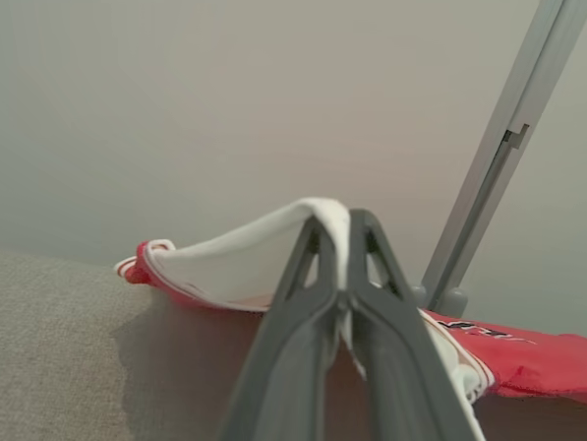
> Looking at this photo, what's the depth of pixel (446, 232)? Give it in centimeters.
About 63.8 cm.
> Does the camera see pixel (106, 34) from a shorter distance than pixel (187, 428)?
Nope.
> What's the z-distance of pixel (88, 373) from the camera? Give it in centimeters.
About 26.5 cm.
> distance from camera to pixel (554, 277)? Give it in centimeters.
About 68.6 cm.
